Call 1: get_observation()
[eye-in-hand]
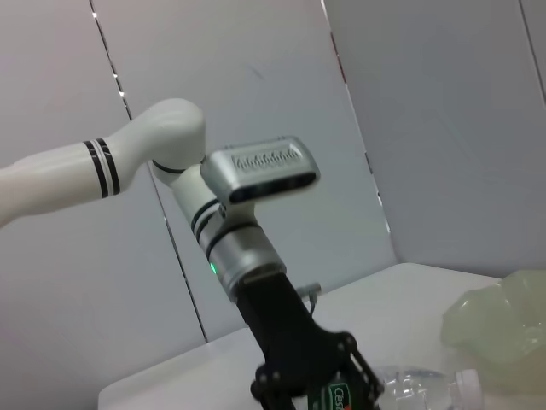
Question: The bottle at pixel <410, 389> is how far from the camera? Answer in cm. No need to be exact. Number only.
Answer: 46

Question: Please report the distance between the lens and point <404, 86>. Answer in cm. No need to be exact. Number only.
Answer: 82

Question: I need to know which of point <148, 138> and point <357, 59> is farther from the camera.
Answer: point <357, 59>

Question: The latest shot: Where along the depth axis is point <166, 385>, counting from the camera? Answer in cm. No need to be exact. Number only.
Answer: 76

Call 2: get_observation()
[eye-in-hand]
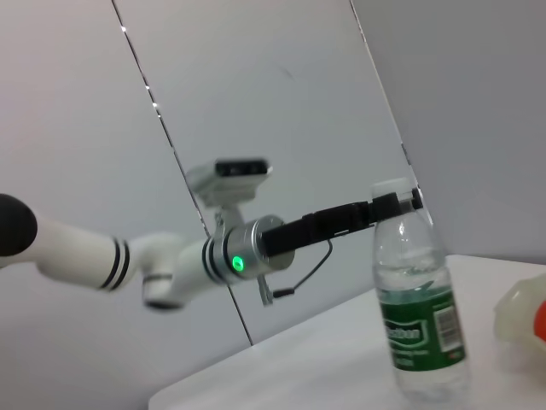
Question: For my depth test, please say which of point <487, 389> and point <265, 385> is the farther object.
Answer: point <265, 385>

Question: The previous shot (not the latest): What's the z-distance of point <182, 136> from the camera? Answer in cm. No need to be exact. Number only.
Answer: 49

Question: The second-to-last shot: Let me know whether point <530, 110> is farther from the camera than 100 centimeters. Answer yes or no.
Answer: no

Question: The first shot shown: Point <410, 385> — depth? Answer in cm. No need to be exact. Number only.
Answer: 46

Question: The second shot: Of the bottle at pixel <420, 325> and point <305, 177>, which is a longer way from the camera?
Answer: point <305, 177>

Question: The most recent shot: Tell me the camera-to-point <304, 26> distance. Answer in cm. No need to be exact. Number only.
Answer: 91

